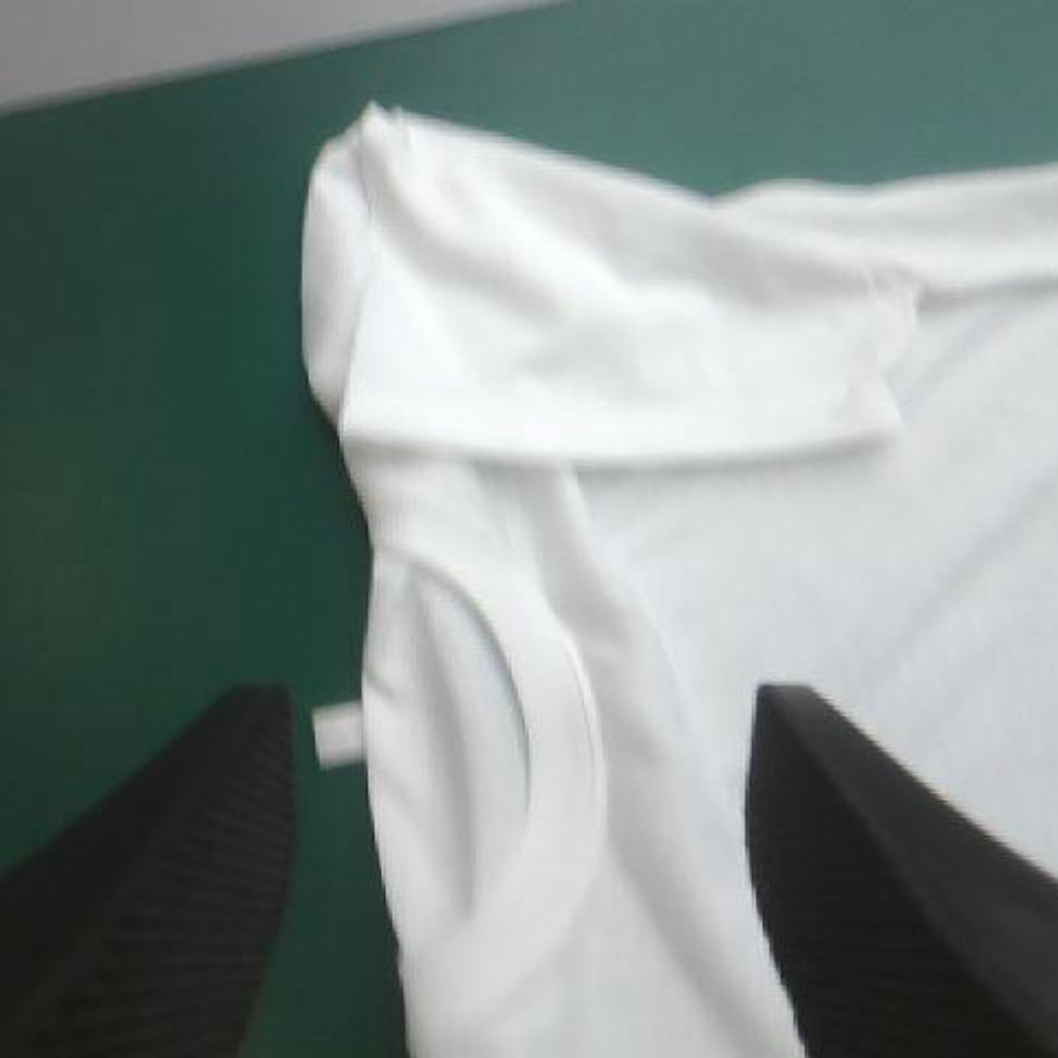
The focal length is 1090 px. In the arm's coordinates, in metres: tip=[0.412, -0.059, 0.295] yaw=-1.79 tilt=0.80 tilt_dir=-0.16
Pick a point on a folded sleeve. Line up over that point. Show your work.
Folded sleeve: pixel (591, 309)
Where the gripper would land: (576, 896)
Offset right in the image ≈ 0.015 m
Offset up in the image ≈ 0.187 m
Image right, in the arm's axes = (cos(yaw), sin(yaw)) = (cos(-1.79), sin(-1.79)) = (-0.217, -0.976)
Image up, in the arm's axes = (-sin(yaw), cos(yaw)) = (0.976, -0.217)
Move = offset right × image right + offset up × image up = 0.015 × (-0.217, -0.976) + 0.187 × (0.976, -0.217) = (0.179, -0.055) m
Target = tip + move = (0.412, -0.059) + (0.179, -0.055) = (0.591, -0.114) m
Length of the move = √(0.179² + (-0.055)²) = 0.187 m
Already lined up (within 0.02 m)? 0.187 ≥ 0.02, so no
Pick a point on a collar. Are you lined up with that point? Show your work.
Collar: pixel (536, 818)
Where the gripper would land: (576, 896)
Offset right in the image ≈ -0.010 m
Offset up in the image ≈ 0.021 m
Image right, in the arm's axes = (cos(yaw), sin(yaw)) = (cos(-1.79), sin(-1.79)) = (-0.217, -0.976)
Image up, in the arm's axes = (-sin(yaw), cos(yaw)) = (0.976, -0.217)
Move = offset right × image right + offset up × image up = -0.010 × (-0.217, -0.976) + 0.021 × (0.976, -0.217) = (0.023, 0.005) m
Target = tip + move = (0.412, -0.059) + (0.023, 0.005) = (0.435, -0.054) m
Length of the move = √(0.023² + 0.005²) = 0.024 m
Lined up (within 0.02 m)? 0.024 ≥ 0.02, so no
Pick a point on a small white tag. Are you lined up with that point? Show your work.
Small white tag: pixel (338, 735)
Where the gripper would land: (576, 896)
Offset right in the image ≈ -0.071 m
Offset up in the image ≈ 0.049 m
Image right, in the arm's axes = (cos(yaw), sin(yaw)) = (cos(-1.79), sin(-1.79)) = (-0.217, -0.976)
Image up, in the arm's axes = (-sin(yaw), cos(yaw)) = (0.976, -0.217)
Move = offset right × image right + offset up × image up = -0.071 × (-0.217, -0.976) + 0.049 × (0.976, -0.217) = (0.063, 0.059) m
Target = tip + move = (0.412, -0.059) + (0.063, 0.059) = (0.475, 0.000) m
Length of the move = √(0.063² + 0.059²) = 0.086 m
Lined up (within 0.02 m)? 0.086 ≥ 0.02, so no
